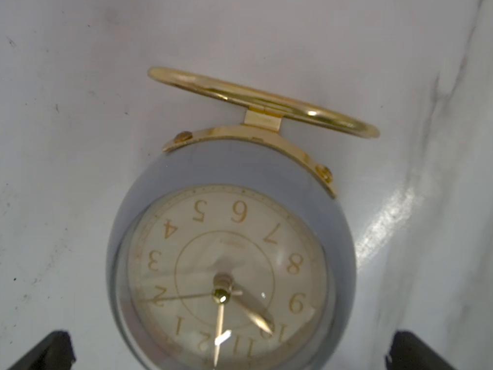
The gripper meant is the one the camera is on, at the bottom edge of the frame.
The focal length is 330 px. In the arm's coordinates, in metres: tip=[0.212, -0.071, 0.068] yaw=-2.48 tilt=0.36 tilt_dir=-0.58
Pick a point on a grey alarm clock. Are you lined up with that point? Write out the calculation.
Grey alarm clock: at (227, 272)
Going straight down, the gripper lands at: (236, 327)
Error right in the picture ≈ -0.003 m
Error up in the picture ≈ 0.017 m
Picture right, in the arm's axes = (cos(yaw), sin(yaw)) = (cos(-2.48), sin(-2.48)) = (-0.789, -0.614)
Picture up, in the arm's axes = (-sin(yaw), cos(yaw)) = (0.614, -0.789)
Move = error right · picture right + error up · picture up = -0.003 · (-0.789, -0.614) + 0.017 · (0.614, -0.789) = (0.013, -0.012) m
Goal = tip + move = (0.212, -0.071) + (0.013, -0.012) = (0.225, -0.083) m
Distance to move = √(0.013² + (-0.012)²) = 0.018 m
Lined up (within 0.02 m)? 0.018 < 0.02, so yes
